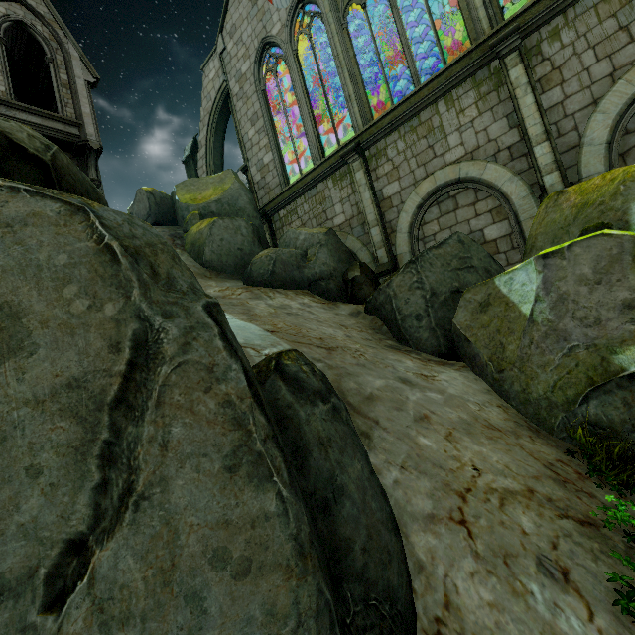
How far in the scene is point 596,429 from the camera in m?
3.81

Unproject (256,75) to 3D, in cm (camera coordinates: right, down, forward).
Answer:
(-283, -1119, 1471)

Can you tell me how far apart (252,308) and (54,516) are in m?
5.91

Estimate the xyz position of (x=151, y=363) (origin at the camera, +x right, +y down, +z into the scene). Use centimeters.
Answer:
(-73, 20, 139)

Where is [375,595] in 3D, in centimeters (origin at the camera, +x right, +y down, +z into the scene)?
(33, 158, 180)

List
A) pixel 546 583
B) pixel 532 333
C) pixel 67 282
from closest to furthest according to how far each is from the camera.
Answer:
pixel 67 282 → pixel 546 583 → pixel 532 333

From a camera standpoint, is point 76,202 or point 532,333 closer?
point 76,202

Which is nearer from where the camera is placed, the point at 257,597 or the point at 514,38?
the point at 257,597

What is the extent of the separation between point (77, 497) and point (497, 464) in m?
3.54

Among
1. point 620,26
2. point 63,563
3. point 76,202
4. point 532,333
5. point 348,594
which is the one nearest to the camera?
point 63,563

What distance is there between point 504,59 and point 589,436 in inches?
366

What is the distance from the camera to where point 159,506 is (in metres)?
1.21

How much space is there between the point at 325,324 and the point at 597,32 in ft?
29.9

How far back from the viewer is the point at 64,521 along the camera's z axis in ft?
3.84

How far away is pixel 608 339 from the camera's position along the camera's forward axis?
154 inches

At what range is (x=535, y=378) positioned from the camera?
4.27 m

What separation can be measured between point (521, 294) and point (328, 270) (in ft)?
20.6

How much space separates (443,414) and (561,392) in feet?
5.10

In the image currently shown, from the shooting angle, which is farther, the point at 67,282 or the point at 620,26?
the point at 620,26

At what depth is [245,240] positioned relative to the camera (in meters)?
11.4

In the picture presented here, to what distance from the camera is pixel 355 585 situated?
5.76 ft

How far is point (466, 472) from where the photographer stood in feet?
10.2

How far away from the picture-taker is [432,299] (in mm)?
6828
